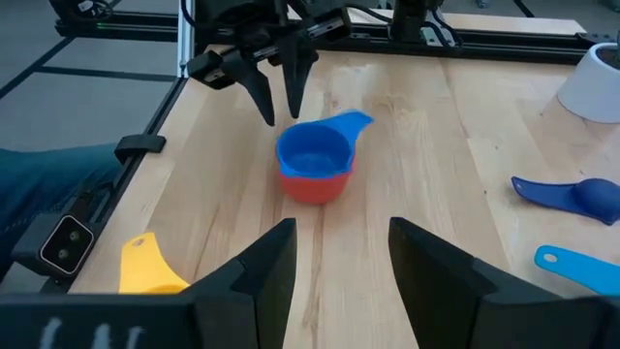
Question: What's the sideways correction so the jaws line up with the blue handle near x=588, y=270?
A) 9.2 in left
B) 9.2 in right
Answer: B

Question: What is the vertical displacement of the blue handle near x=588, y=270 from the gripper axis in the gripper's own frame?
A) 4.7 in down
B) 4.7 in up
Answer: A

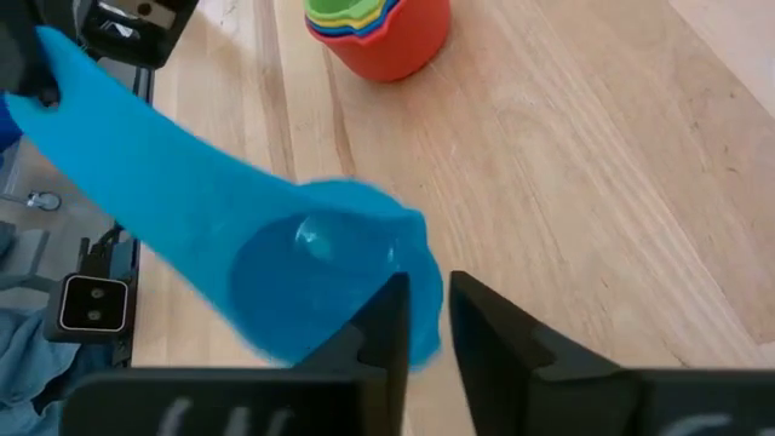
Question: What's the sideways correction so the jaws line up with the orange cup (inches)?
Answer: 0.4 in left

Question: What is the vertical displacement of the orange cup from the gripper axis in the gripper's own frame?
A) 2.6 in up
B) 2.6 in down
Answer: A

